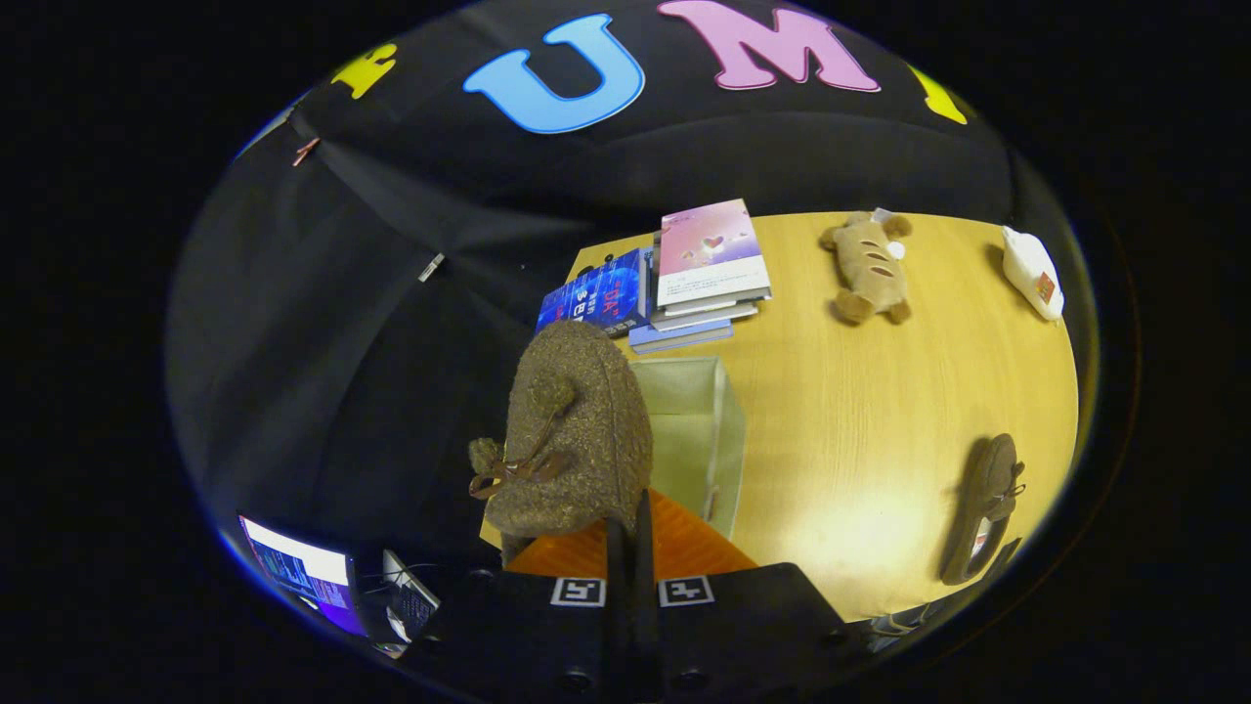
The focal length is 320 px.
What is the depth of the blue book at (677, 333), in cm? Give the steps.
Actual span ≈ 16.3 cm
Opposite edges: (629, 342), (730, 324)
Apparent span = √((730 - 629)² + (342 - 324)²) = 103 px
Distance = focal length · actual span / apparent span = 320 · 16.3 / 103 = 50.6 cm
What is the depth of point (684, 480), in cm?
38.8
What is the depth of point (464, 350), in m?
0.90
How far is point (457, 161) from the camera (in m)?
0.56
